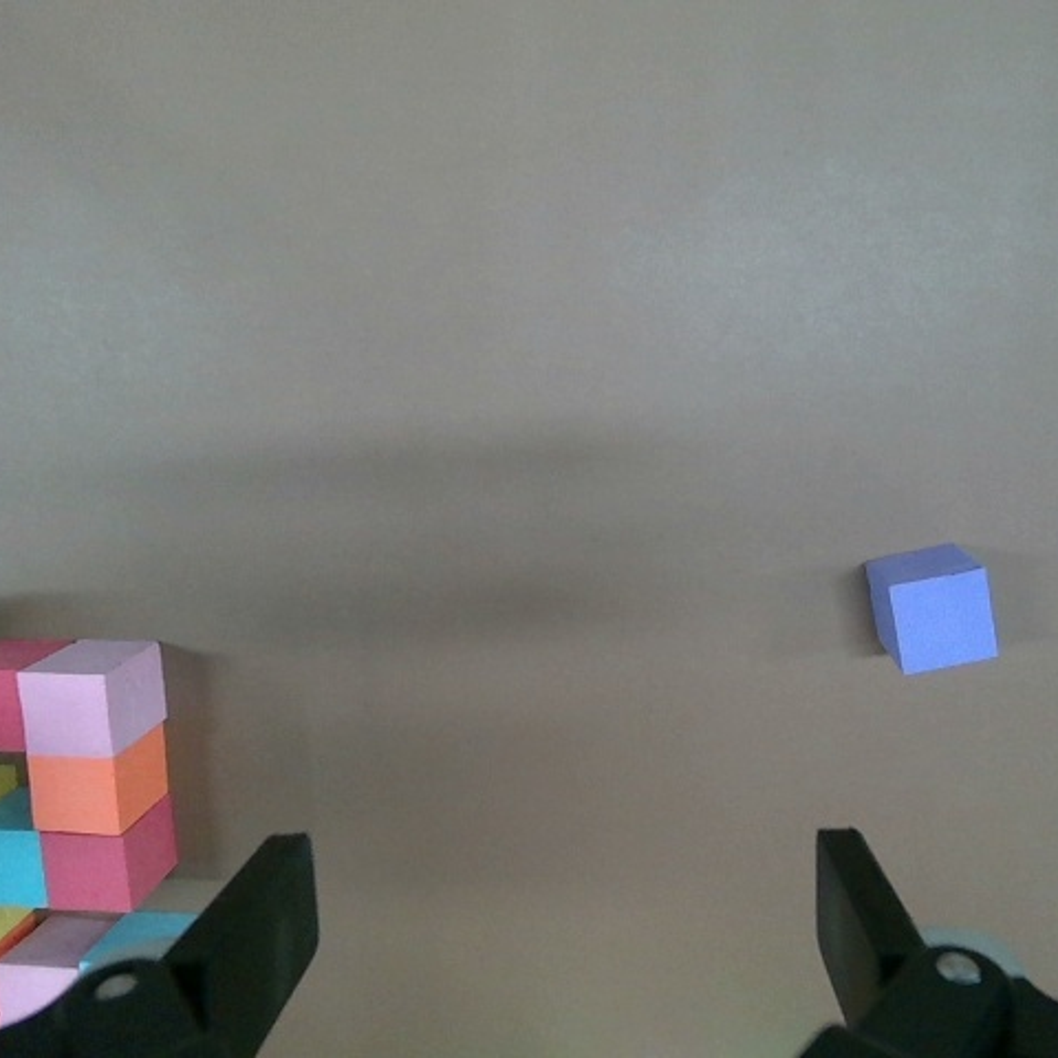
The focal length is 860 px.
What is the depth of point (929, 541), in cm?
57.0
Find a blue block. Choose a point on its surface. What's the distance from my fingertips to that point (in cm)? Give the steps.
Where the fingertips would meet: pixel (568, 842), depth ≈ 16.4 cm
Blue block: pixel (931, 594), depth ≈ 51.5 cm
Forward = object depth - fingertip depth = 51.5 - 16.4 = 35.1 cm
Right of the fingertips ≈ 19.6 cm
Down from the fingertips ≈ -2.2 cm
Distance = √(forward² + right² + down²) = √(35.1² + 19.6² + (-2.2)²) = 40.3 cm
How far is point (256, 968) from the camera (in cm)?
12.9
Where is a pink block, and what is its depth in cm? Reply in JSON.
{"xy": [93, 699], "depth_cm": 55.5}
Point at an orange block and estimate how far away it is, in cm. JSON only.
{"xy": [82, 794], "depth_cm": 57.3}
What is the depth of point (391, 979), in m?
0.661
